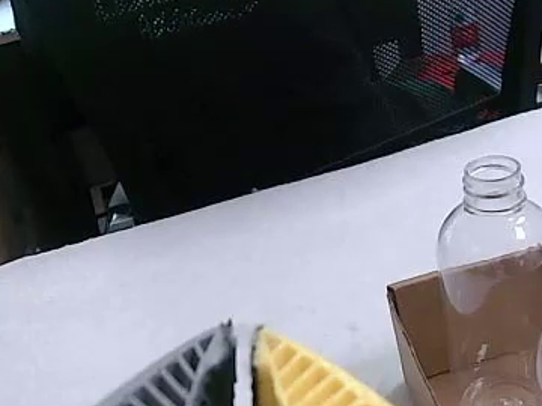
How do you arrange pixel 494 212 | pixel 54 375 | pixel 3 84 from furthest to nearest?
1. pixel 3 84
2. pixel 54 375
3. pixel 494 212

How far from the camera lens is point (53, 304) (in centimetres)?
46.7

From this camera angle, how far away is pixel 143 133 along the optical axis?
0.72 metres

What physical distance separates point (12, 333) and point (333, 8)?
417mm

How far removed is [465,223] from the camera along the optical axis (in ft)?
0.77

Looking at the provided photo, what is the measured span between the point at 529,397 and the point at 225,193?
0.55m

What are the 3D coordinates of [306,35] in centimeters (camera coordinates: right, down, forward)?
(3.5, -16.8, 67.7)

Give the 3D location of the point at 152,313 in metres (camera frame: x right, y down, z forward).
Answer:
(-0.073, 0.069, 0.425)

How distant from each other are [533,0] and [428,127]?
172 millimetres

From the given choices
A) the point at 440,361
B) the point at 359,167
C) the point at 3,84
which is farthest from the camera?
the point at 3,84

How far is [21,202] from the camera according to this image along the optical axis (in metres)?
2.12

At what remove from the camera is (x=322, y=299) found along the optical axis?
1.282ft

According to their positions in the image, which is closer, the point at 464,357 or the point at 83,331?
the point at 464,357

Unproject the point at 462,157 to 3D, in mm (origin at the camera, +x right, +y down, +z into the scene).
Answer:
(140, -33, 490)

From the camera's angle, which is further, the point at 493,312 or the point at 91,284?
the point at 91,284

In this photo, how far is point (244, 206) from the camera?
0.52 metres

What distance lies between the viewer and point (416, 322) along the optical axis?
297 mm

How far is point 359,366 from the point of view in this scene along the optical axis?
336mm

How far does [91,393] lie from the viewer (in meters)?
0.37

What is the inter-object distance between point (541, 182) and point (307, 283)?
165 mm

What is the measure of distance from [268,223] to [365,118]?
12.18 inches

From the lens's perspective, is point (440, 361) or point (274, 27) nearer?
point (440, 361)

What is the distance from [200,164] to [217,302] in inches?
14.29
